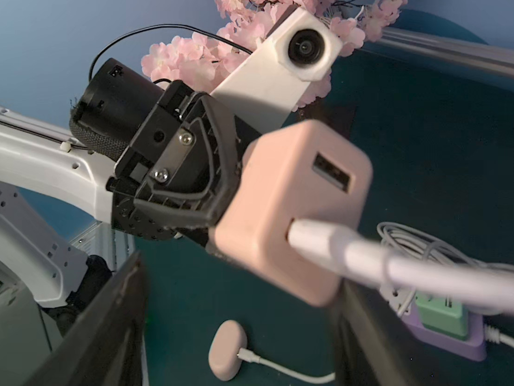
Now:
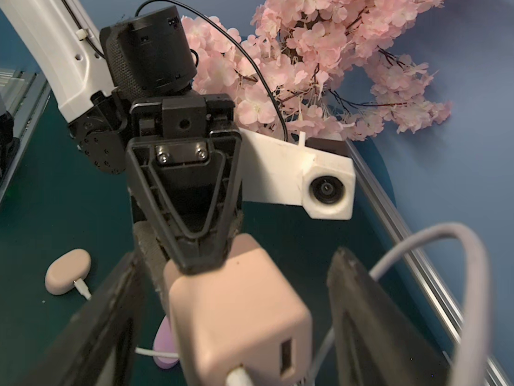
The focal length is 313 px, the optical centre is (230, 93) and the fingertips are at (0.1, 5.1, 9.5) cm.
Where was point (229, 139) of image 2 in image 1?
[196, 104]
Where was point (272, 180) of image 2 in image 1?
[266, 99]
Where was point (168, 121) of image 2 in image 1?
[144, 148]
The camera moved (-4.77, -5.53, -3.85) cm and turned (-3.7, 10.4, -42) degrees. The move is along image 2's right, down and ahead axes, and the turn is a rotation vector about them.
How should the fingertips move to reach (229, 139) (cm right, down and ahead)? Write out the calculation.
In image 1: (196, 104)
Lens distortion: small
Without the rotation = (196, 104) rotated by (3.7, -10.4, 42) degrees = (150, 38)
Disparity in y = 38 - 139 = -101 px
Pixels from centre = 38 - 93 = -55 px
Depth = (focal length * move down - pixels from centre * move ahead) / disparity = (313 * (-5.53) - (-55) * (-3.85)) / (-101) = (-1730.89 - 211.75) / (-101) = -1942.64 / (-101) = 19.2 cm
Right of the camera ≈ -0.1 cm
Down from the camera ≈ 2.6 cm
From the fingertips = (right, down, depth) - fingertips = (-0.1, 2.6, 19.2) - (0.1, 5.1, 9.5) = (-0.2, -2.5, 9.7) cm
Is that point where the fingertips would close? no
